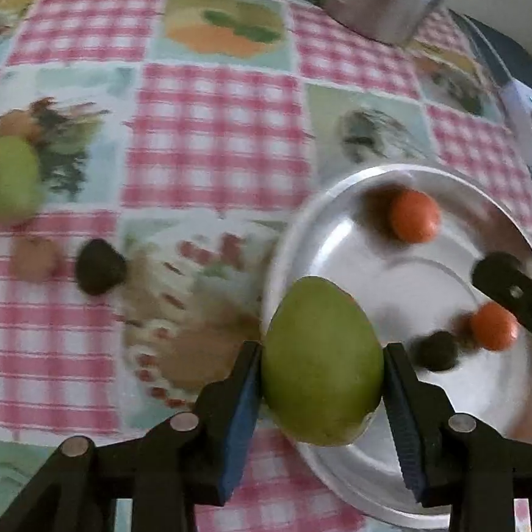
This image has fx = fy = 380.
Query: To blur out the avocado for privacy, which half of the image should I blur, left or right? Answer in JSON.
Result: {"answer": "left"}
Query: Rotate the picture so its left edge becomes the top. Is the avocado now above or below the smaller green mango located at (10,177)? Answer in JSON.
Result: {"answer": "below"}
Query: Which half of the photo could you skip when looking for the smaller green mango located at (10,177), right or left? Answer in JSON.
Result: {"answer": "right"}
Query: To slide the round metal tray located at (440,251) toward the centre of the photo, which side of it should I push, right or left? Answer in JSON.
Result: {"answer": "right"}
